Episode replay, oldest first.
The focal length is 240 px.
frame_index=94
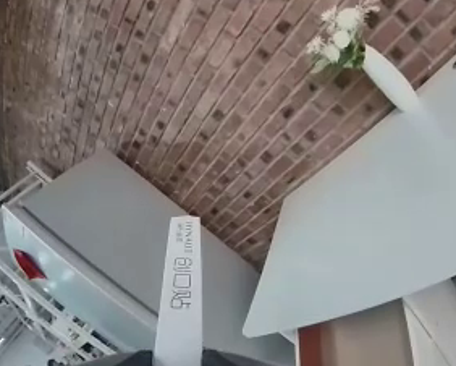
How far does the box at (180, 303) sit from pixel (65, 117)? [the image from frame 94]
I'd say 140.3cm.

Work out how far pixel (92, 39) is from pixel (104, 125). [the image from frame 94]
It's about 39.4cm.

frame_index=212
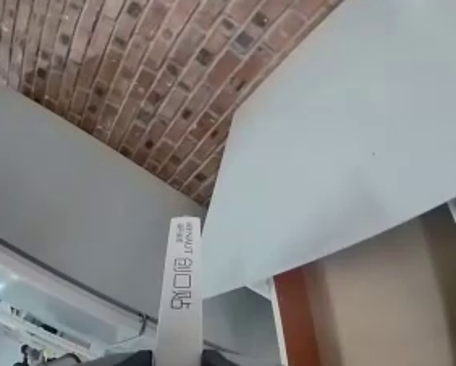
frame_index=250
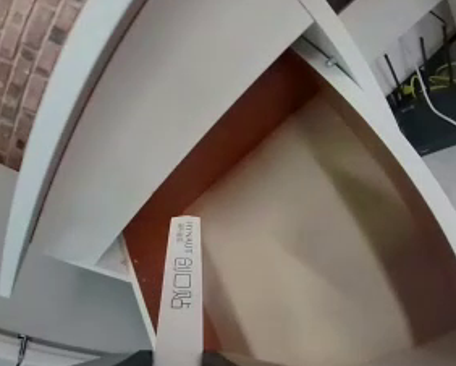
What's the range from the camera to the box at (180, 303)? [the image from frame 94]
Somewhere near 11.2cm.

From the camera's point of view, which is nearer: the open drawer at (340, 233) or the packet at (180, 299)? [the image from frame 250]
The packet is the nearer one.

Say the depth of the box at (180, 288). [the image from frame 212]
Somewhere near 11.8cm.

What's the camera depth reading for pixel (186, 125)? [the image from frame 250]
Depth: 16.0cm.

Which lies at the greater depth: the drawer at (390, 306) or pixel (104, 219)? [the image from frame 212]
The farther one is pixel (104, 219).

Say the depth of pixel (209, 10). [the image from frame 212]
It's 60.6cm away.

